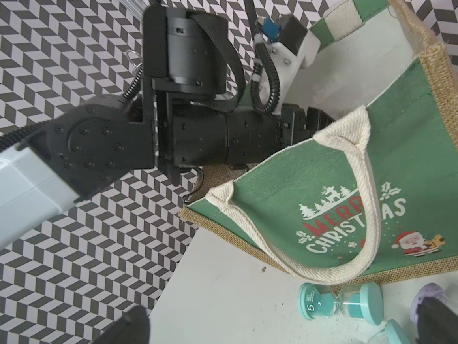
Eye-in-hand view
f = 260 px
Q: Say whether the arm needs to shift left or right to align with the canvas bag seen at 402,206. Tell me briefly.
A: For the canvas bag seen at 402,206, it's right.
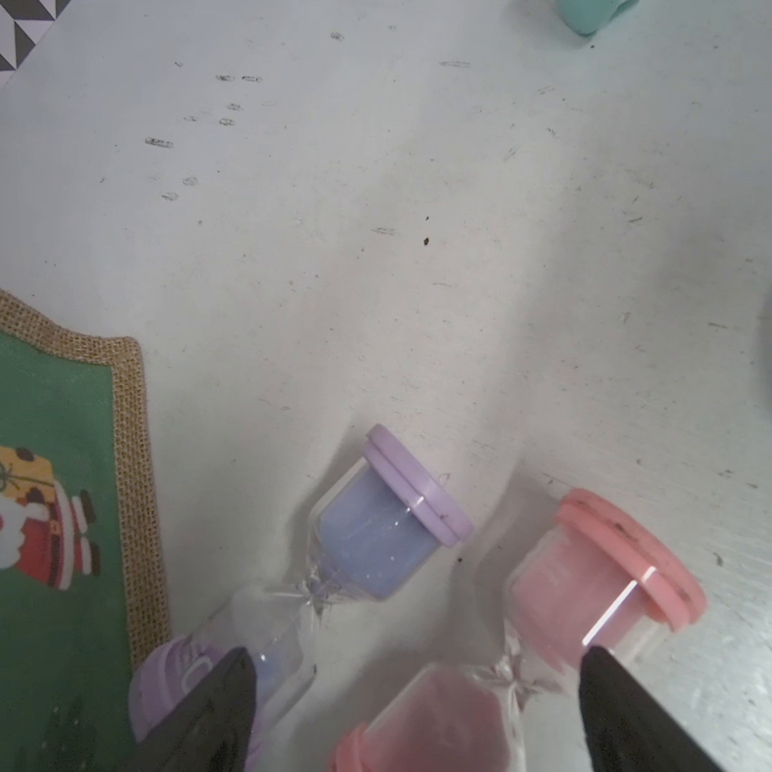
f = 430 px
Q: Say whether the arm needs to shift left or right to align with the pink hourglass seen at 585,587. Tell me briefly.
A: For the pink hourglass seen at 585,587, it's right.
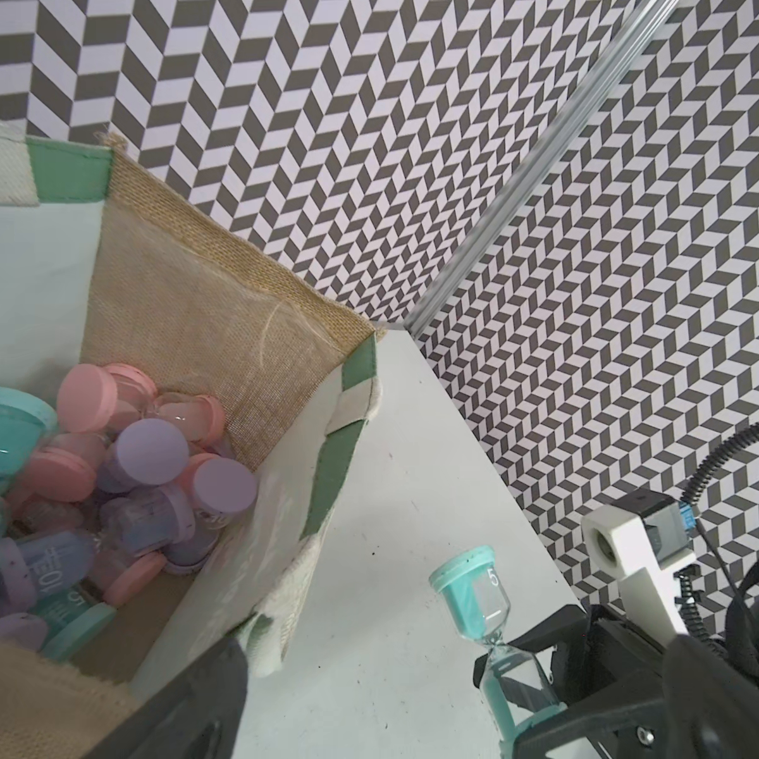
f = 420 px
Q: Say whether the arm needs to shift left or right to align with the canvas bag seen at 336,427. Tell me briefly.
A: For the canvas bag seen at 336,427, it's left.
